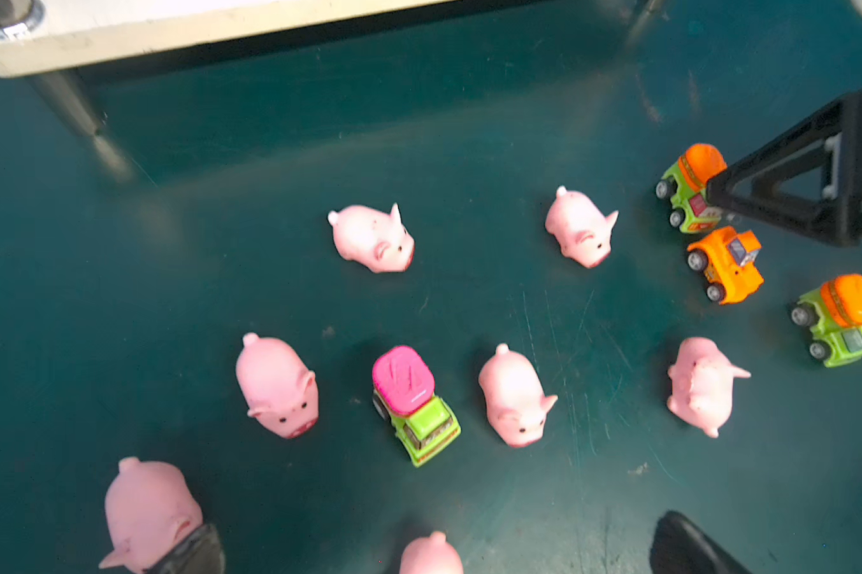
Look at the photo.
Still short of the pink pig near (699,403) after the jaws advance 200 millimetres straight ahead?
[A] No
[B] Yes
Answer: [A] No
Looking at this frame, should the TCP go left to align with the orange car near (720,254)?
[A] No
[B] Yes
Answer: [A] No
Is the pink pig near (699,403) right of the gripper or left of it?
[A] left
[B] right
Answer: [B] right
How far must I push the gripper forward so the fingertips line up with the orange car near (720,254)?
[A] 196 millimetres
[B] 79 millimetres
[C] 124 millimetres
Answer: [A] 196 millimetres
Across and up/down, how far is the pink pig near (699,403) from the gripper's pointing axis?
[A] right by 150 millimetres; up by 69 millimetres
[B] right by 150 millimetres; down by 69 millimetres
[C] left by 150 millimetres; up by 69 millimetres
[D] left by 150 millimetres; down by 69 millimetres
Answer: [B] right by 150 millimetres; down by 69 millimetres
